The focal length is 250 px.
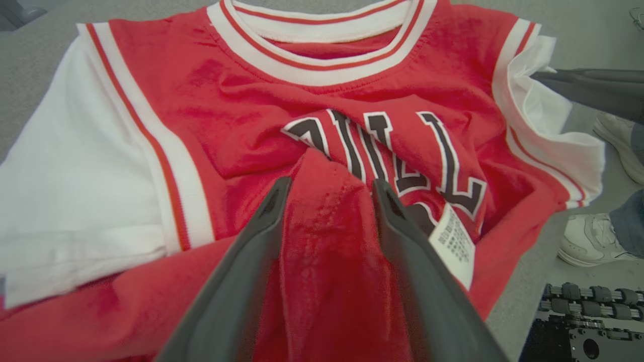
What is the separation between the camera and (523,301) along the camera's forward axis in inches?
6.38

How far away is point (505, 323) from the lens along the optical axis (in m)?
0.154

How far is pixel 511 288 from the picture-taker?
0.161 metres

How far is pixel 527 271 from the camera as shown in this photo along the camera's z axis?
16.9 centimetres

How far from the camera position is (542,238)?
0.178 metres

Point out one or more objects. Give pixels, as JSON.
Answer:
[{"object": "garment", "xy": [226, 100]}]

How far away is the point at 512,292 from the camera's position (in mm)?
161
